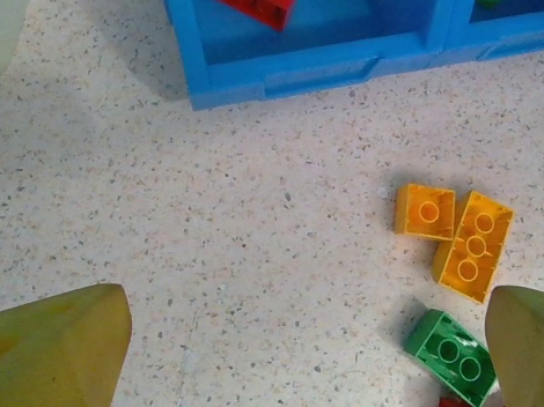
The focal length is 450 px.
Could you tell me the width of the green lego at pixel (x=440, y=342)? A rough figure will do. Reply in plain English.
roughly 32 millimetres
